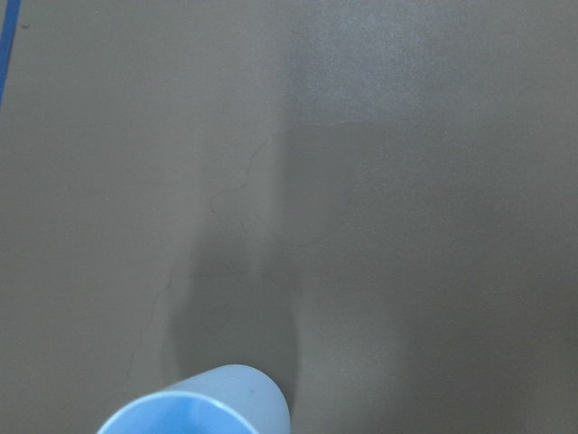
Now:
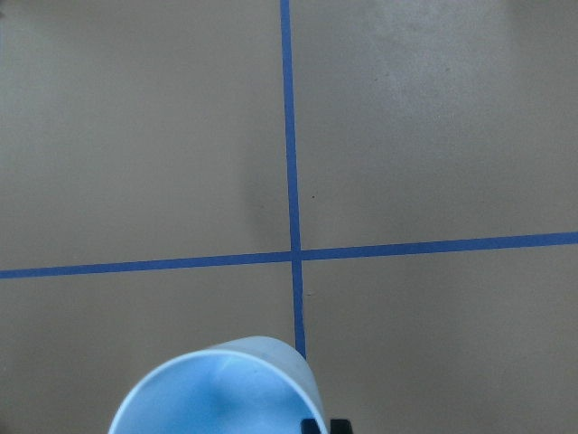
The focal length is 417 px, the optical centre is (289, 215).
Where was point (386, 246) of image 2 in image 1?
out of view
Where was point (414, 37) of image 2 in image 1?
out of view
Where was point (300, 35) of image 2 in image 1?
out of view
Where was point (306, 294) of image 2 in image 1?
[21, 25]
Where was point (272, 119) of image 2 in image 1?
out of view
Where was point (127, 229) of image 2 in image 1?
out of view
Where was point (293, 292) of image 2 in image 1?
[3, 21]
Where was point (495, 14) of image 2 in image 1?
out of view
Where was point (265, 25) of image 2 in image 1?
out of view
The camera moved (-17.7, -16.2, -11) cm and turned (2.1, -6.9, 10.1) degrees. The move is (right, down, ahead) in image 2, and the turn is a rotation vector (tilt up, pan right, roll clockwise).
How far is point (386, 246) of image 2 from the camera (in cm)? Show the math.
Same point in image 1: out of view, so can't triangulate
Depth ≈ 39.1 cm
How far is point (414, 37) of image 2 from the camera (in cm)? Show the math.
Same point in image 1: out of view, so can't triangulate
Depth ≈ 40.4 cm
